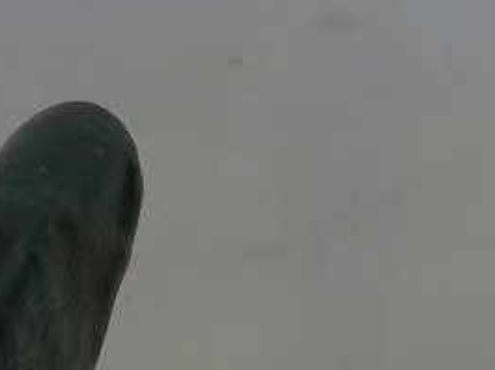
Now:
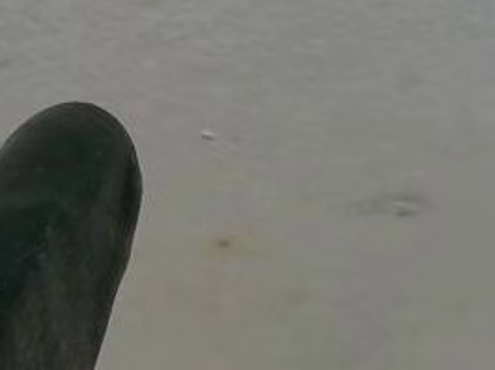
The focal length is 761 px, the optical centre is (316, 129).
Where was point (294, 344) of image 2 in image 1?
[236, 135]
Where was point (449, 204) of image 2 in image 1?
[316, 19]
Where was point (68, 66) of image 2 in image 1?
out of view
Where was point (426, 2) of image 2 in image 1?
out of view
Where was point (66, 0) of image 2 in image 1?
out of view
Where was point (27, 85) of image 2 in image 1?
out of view
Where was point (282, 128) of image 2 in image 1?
out of view
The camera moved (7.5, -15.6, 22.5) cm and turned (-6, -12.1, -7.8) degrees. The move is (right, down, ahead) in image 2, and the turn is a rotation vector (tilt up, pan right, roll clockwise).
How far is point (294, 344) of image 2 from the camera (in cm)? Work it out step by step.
Same point in image 1: (236, 135)
Lens distortion: small
Without the rotation = (236, 135) rotated by (6, 12.1, 7.8) degrees = (402, 55)
Shift in y = 55 − 344 = -289 px
Pixels from centre = 55 − 129 = -74 px
Depth = (focal length × move down − pixels from centre × move ahead) ÷ shift = (761 × (-15.6) − (-74) × 22.5) ÷ (-289) = (-11871.6 − (-1665)) ÷ (-289) = -10206.6 ÷ (-289) = 35.3 cm
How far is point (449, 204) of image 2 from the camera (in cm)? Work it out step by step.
Same point in image 1: (316, 19)
Lens distortion: small
Without the rotation = (316, 19) rotated by (6, 12.1, 7.8) degrees = (502, -55)
Shift in y = -55 − 204 = -259 px
Pixels from centre = -55 − 129 = -184 px
Depth = (focal length × move down − pixels from centre × move ahead) ÷ shift = (761 × (-15.6) − (-184) × 22.5) ÷ (-259) = (-11871.6 − (-4140)) ÷ (-259) = -7731.6 ÷ (-259) = 29.9 cm
